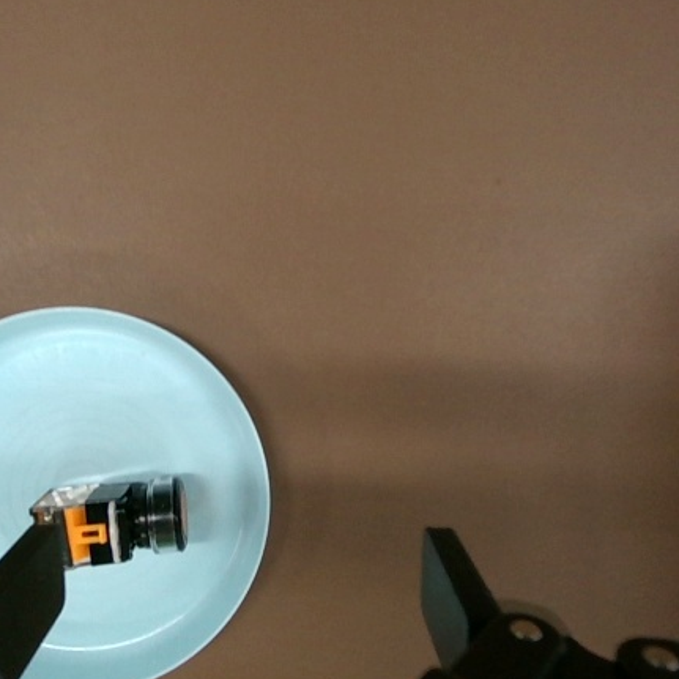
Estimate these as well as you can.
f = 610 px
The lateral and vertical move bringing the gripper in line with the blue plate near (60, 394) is 9.9 centimetres to the left and 1.8 centimetres up.
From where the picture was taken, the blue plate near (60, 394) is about 30.1 centimetres away.
